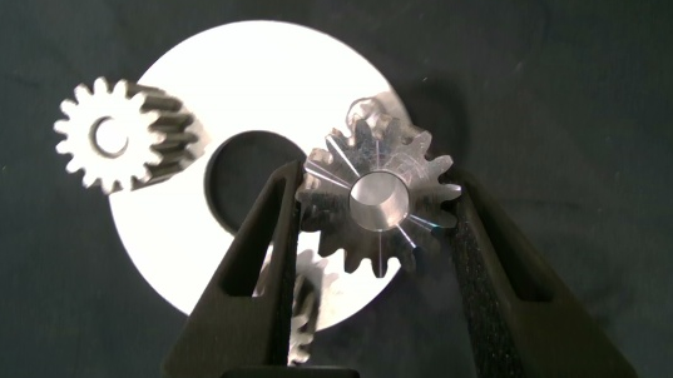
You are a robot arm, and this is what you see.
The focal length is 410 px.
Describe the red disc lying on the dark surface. The disc is white, not red.
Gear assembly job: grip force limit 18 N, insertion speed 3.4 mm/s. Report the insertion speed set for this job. 3.4 mm/s
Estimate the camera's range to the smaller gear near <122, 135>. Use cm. Looks like 14.9 centimetres.
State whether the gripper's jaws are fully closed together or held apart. Held apart, partly open around an object
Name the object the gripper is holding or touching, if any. A metal gear
